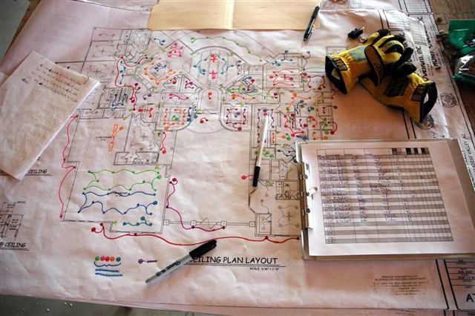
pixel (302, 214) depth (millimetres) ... 728
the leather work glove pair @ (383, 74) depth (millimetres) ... 802
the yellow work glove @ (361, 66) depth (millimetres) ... 819
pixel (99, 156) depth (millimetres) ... 813
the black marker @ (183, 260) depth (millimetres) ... 704
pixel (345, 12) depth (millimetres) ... 931
